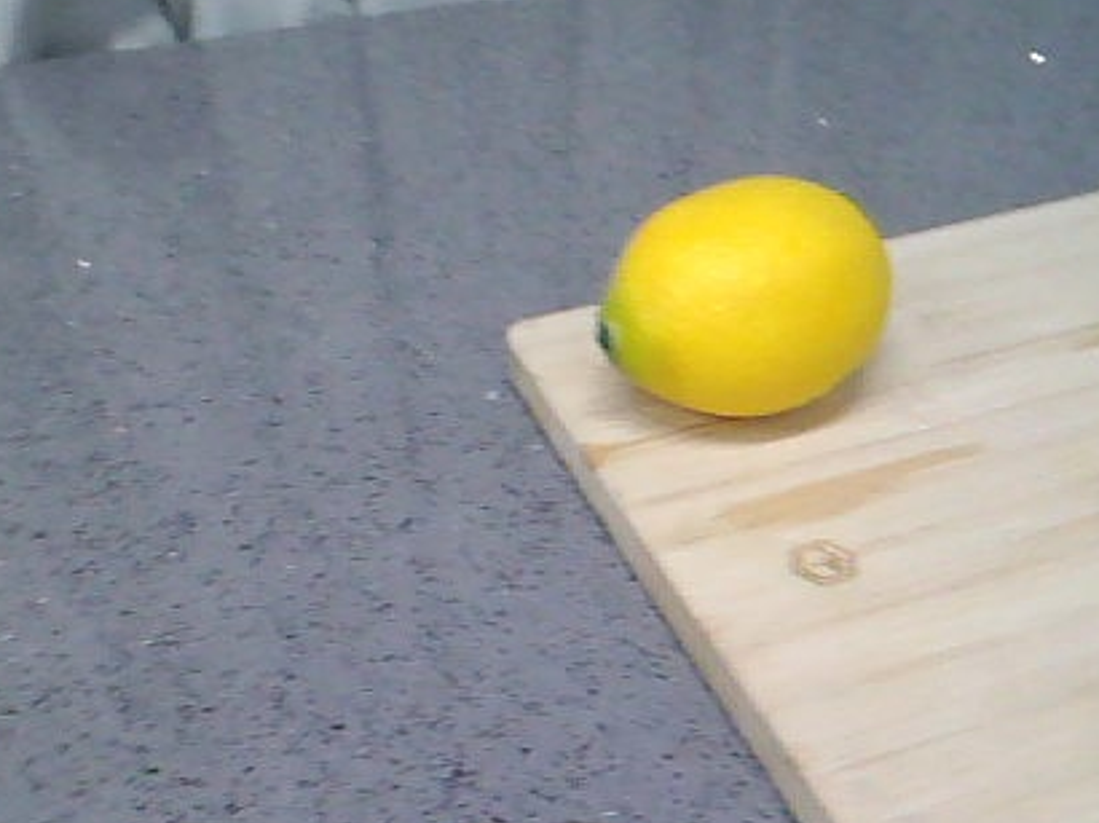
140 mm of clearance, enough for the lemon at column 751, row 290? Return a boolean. True
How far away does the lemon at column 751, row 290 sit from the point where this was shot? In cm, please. Somewhere near 34.3 cm.
